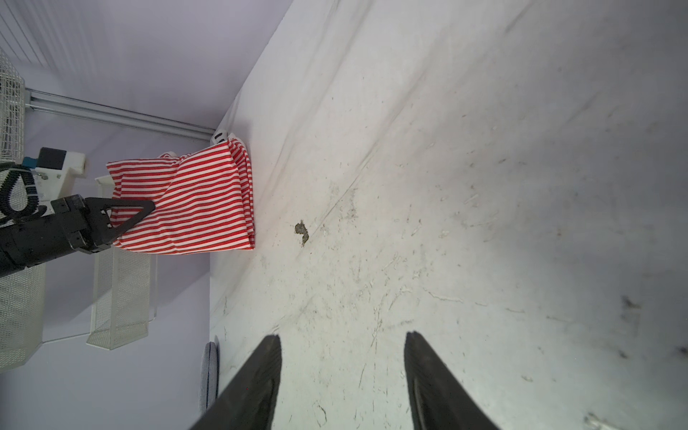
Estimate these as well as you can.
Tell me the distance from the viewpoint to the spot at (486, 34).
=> 12.8 centimeters
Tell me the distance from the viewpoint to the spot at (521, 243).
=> 11.3 centimeters
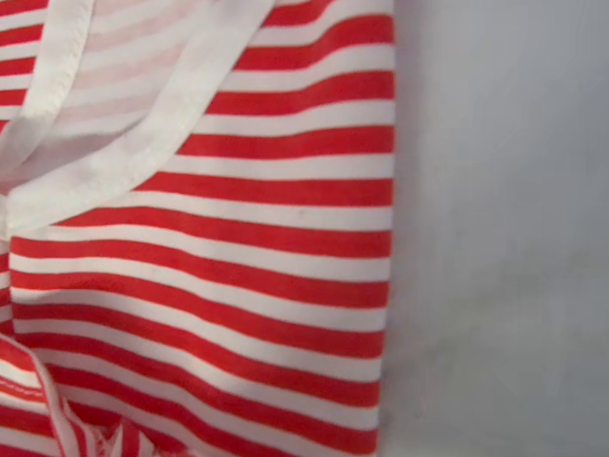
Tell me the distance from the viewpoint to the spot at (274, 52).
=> 11.3 centimeters
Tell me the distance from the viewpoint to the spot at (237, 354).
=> 11.5 centimeters
